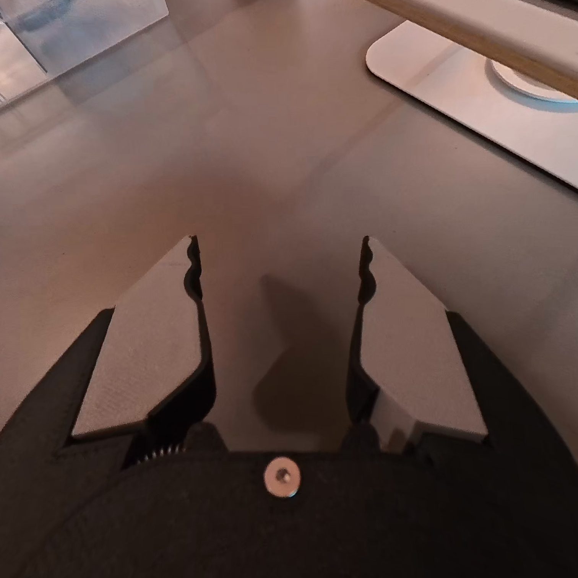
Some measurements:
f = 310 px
**Question:** Is the camera more than 500 mm away from the spot at (379, 85)? Answer in JSON.
**Answer:** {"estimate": false}

**Question:** Is it the spot at (450, 23) or the spot at (201, 236) that's closer to the camera? Answer in JSON.
**Answer:** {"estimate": "spot at (450, 23)"}

**Question:** Between the spot at (450, 23) and the spot at (555, 223), how far is it (millimeters)? Answer in JSON.
**Answer:** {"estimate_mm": 121}

**Question:** Judge whether the spot at (478, 199) lies more than 400 mm away from the camera. Answer in JSON.
**Answer:** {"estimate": false}

